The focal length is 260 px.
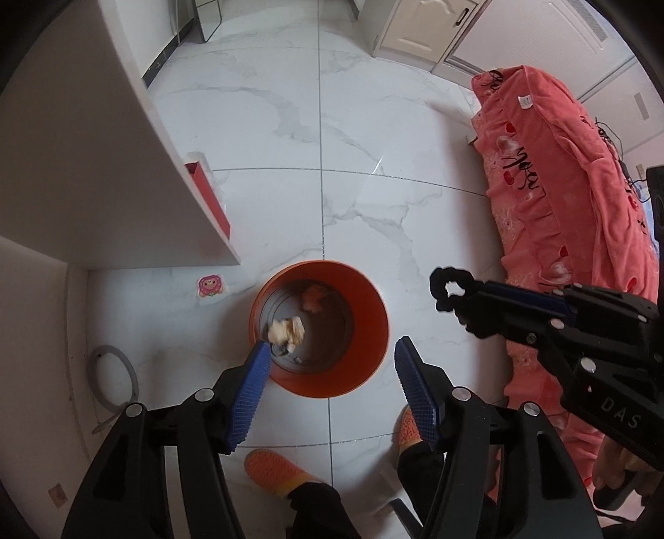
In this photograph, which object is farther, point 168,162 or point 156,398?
point 156,398

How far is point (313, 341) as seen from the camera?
606 mm

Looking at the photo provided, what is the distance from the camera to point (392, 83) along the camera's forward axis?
2.740 ft

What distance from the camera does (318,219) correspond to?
2.211ft

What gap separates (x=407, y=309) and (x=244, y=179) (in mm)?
589

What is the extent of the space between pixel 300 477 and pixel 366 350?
0.39 meters

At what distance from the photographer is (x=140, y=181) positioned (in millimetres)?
199

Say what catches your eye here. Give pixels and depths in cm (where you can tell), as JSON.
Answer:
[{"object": "orange-tinted scrap", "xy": [313, 298], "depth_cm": 61.2}, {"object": "coral blanket", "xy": [560, 199]}, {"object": "orange bin", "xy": [375, 304], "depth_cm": 42.4}, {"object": "grey hose ring", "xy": [124, 373]}, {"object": "pink sticker", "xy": [209, 286], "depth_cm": 59.6}, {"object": "white desk panel", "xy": [124, 173], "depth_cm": 17.7}]

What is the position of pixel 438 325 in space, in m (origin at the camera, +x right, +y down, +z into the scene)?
(0.316, 0.120, 0.691)

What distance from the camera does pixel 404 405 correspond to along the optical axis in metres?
0.64

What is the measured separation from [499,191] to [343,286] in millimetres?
649

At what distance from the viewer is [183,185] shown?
23.0cm

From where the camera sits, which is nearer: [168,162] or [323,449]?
[168,162]

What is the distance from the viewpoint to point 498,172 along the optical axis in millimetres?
665

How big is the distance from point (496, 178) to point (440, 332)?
1.838ft

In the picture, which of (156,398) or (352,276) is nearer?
(352,276)

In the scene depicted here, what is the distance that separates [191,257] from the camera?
19.99 inches

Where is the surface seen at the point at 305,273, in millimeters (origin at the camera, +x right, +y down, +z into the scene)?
(-48, -23, 497)
